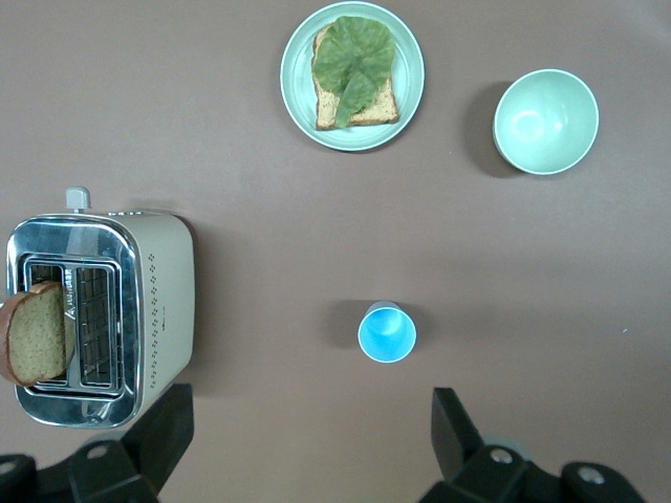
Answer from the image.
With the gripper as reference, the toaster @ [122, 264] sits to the left.
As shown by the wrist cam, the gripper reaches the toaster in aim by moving up.
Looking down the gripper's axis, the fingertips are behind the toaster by 0.286 metres.
